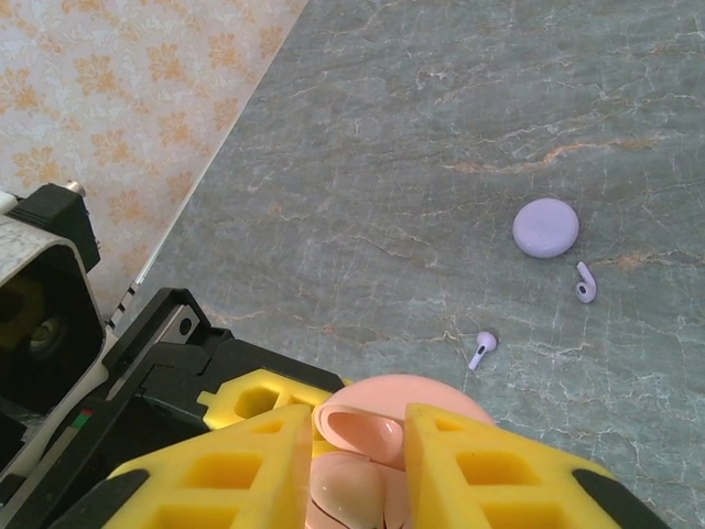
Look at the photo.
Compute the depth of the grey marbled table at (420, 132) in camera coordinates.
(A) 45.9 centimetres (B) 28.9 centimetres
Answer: A
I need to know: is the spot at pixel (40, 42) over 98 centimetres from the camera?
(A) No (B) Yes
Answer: A
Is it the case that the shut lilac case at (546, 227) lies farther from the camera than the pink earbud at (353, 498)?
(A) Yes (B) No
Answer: A
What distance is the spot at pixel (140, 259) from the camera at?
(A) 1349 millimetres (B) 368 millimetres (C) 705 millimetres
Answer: C
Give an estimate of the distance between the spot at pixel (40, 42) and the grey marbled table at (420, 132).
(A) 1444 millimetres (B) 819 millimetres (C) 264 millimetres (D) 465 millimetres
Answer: D
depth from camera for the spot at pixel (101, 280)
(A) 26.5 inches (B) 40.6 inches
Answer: A
